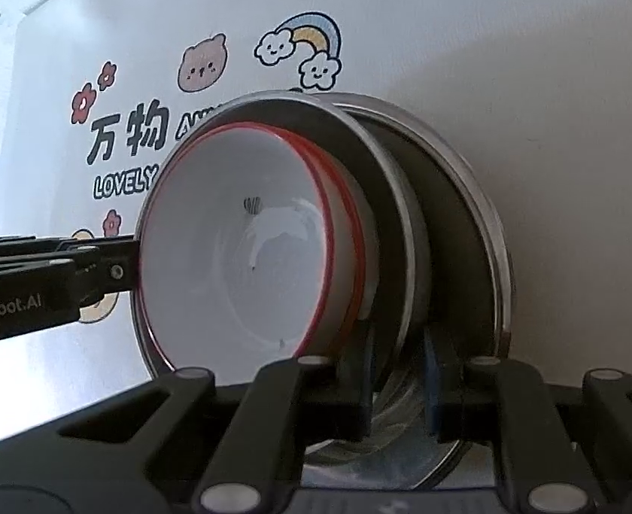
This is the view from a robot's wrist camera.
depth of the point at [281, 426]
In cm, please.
7.2 centimeters
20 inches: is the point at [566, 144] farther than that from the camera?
Nope
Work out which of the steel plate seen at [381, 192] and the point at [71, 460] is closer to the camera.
The point at [71, 460]
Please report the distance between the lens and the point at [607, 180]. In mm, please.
176 millimeters
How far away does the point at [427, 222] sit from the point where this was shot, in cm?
14.1 centimeters
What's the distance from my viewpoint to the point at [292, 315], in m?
0.167 meters
